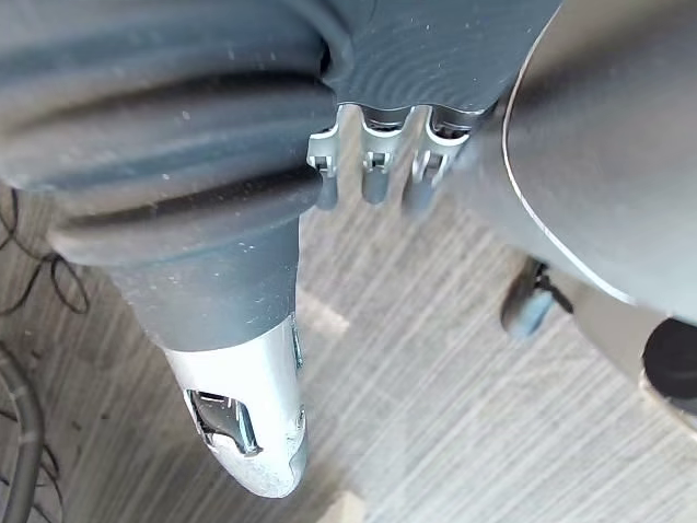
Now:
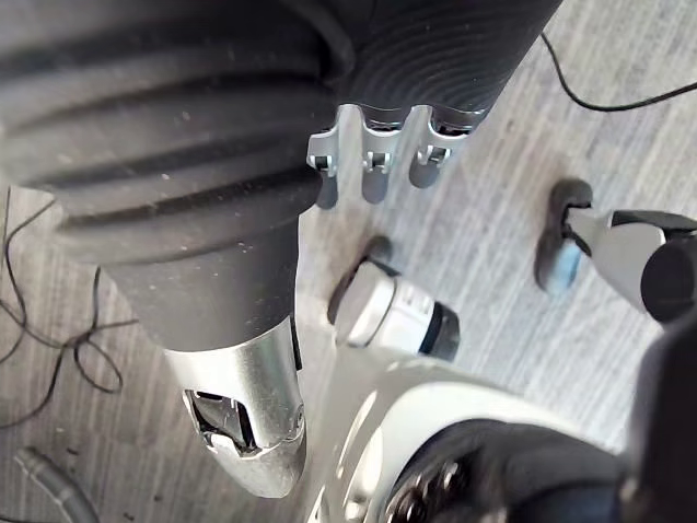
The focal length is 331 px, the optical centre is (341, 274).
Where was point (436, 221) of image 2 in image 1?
[417, 235]
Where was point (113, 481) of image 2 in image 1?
[67, 391]
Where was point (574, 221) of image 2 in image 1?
[554, 274]
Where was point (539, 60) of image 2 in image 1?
hidden
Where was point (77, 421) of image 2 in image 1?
[44, 329]
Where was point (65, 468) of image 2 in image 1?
[26, 368]
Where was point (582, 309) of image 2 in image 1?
[538, 358]
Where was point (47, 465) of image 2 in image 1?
[10, 361]
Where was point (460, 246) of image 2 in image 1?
[434, 266]
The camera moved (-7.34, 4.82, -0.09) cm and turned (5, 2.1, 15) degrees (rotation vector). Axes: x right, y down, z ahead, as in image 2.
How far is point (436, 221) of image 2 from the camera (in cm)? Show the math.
Match in image 1: (417, 235)
Lens distortion: small
Without the rotation = (417, 235) rotated by (-5, -2.1, -15) degrees = (395, 247)
Disparity in x = 395 − 436 = -41 px
Pixels from centre = 395 − 341 = 54 px
Depth = (focal length × move right − pixels from centre × move ahead) / disparity = (331 × (-7.34) − 54 × (-0.09)) / (-41) = (-2429.54 − (-4.86)) / (-41) = -2424.68 / (-41) = 59.1 cm
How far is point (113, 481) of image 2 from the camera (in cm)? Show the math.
Match in image 1: (67, 391)
Lens distortion: small
Without the rotation = (67, 391) rotated by (-5, -2.1, -15) degrees = (80, 504)
Disparity in x = 80 − 113 = -33 px
Pixels from centre = 80 − 341 = -261 px
Depth = (focal length × move right − pixels from centre × move ahead) / disparity = (331 × (-7.34) − (-261) × (-0.09)) / (-33) = (-2429.54 − 23.49) / (-33) = -2453.03 / (-33) = 74.3 cm
